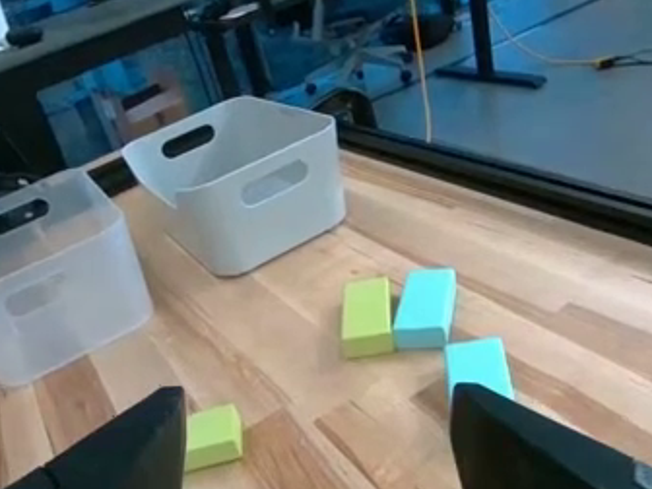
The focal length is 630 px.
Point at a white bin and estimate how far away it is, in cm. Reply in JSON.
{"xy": [243, 210], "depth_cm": 46.8}
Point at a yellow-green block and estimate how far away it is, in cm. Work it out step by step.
Position in the image: (367, 293)
Edges: (343, 319), (391, 317)
Span in the image = √((391 - 343)² + (319 - 317)²) = 48 px
True span ≈ 2.9 cm
Depth = focal length · true span / span in the image = 630 · 2.9 / 48 = 38.1 cm
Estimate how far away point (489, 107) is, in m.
2.997
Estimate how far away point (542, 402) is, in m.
0.306
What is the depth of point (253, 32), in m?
2.513
